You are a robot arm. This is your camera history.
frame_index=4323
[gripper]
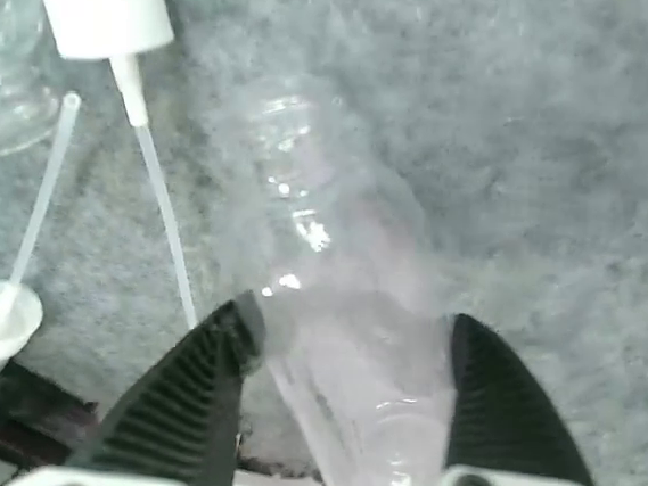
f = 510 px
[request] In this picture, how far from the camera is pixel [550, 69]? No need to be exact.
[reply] about 121 mm
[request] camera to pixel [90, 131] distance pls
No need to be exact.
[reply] about 140 mm
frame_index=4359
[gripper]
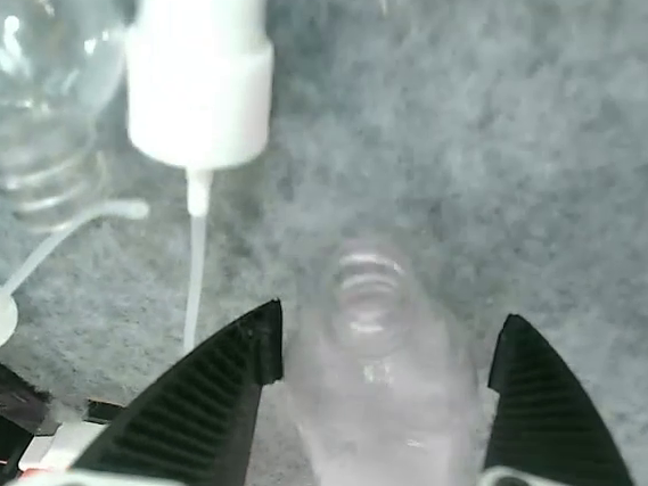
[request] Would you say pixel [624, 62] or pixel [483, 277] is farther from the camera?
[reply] pixel [483, 277]
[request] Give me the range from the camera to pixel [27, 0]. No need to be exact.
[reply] about 98 mm
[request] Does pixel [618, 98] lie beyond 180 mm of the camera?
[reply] nope
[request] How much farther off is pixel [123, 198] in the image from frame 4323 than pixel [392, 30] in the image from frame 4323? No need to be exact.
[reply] about 32 mm
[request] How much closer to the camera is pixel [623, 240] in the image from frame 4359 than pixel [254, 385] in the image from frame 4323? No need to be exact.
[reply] 92 mm
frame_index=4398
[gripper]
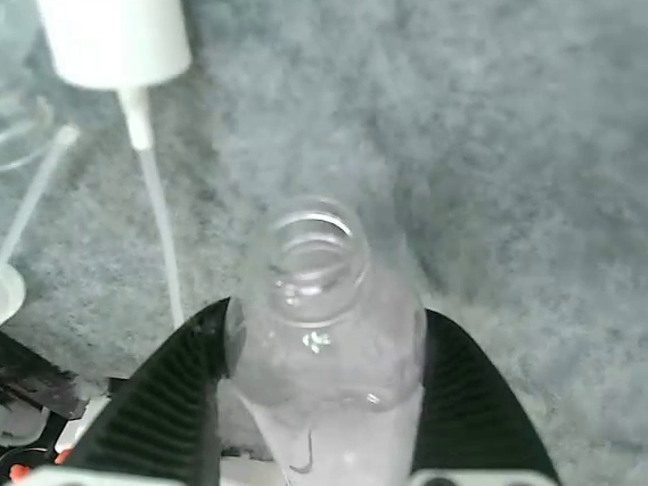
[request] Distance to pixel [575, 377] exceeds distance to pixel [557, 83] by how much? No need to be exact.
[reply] about 60 mm
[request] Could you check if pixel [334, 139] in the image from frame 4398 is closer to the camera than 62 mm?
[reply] nope
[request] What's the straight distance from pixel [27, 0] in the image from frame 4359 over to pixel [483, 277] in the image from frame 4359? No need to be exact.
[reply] about 111 mm
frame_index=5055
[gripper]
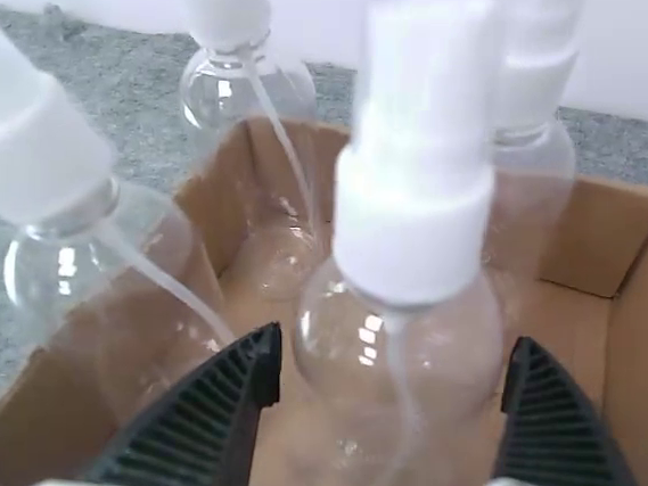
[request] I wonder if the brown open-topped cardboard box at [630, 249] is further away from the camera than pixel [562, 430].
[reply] yep
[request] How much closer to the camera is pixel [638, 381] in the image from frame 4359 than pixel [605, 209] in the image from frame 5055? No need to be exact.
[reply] 39 mm
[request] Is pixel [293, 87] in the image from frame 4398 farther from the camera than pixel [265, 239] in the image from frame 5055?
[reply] nope
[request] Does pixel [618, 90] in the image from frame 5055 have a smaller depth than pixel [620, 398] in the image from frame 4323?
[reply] nope
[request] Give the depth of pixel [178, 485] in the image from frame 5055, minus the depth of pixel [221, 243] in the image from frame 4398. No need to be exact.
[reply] -63 mm
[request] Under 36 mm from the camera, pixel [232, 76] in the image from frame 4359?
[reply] nope
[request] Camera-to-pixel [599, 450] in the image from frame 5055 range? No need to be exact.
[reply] about 86 mm
